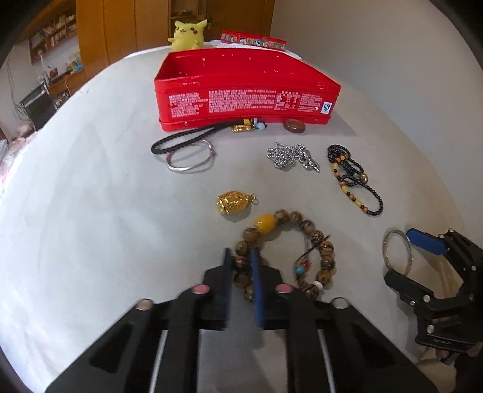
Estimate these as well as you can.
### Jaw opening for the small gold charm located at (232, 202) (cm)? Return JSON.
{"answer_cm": 1.8}

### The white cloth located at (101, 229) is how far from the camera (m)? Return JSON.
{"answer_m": 0.120}

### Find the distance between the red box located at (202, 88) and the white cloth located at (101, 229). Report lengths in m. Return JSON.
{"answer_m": 0.168}

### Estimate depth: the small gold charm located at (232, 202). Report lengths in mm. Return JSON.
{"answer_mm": 139}

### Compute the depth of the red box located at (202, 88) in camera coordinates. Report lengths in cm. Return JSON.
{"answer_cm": 16.5}

